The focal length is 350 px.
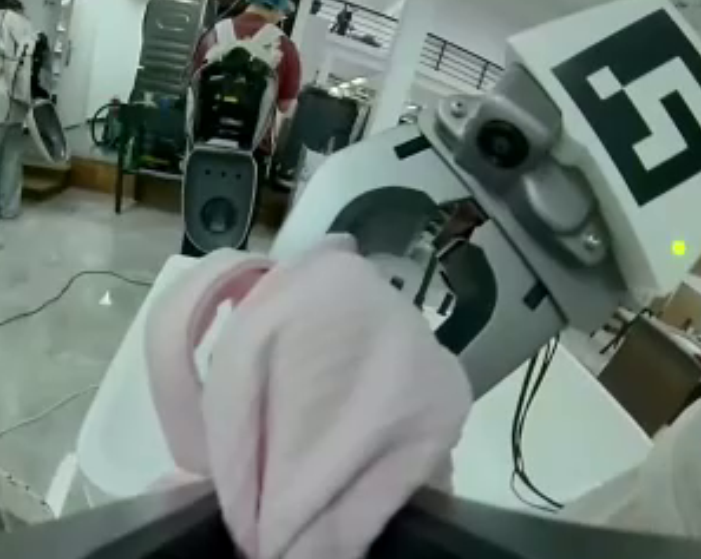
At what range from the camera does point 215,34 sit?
1.231 m

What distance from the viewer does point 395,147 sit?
135 mm

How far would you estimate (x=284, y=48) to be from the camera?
1.332 metres

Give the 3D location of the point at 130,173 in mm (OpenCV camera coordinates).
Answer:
(-1738, -896, 2496)

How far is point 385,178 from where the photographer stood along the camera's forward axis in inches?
5.25

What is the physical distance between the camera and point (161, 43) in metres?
2.540

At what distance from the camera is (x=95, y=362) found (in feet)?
3.756

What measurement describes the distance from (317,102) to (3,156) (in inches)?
104.29

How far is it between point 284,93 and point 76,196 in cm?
229.0

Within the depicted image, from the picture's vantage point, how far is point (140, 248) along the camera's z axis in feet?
6.755

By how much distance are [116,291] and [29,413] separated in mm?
872

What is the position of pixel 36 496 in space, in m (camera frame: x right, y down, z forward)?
(-0.514, 0.365, 0.392)

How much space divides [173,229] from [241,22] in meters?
1.678

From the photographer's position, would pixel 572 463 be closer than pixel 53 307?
Yes

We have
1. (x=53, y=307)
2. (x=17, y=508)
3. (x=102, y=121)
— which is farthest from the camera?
(x=102, y=121)

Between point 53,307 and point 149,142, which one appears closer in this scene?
point 53,307

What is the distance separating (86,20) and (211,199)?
168.17 inches

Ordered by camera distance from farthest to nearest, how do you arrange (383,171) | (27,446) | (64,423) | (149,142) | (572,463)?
(149,142) > (572,463) > (64,423) > (27,446) > (383,171)

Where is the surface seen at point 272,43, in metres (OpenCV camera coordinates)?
(-0.283, -0.961, 1.286)

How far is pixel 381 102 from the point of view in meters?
2.992

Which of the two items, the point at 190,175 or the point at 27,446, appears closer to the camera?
the point at 27,446

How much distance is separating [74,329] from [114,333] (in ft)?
0.599

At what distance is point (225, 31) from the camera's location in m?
1.232
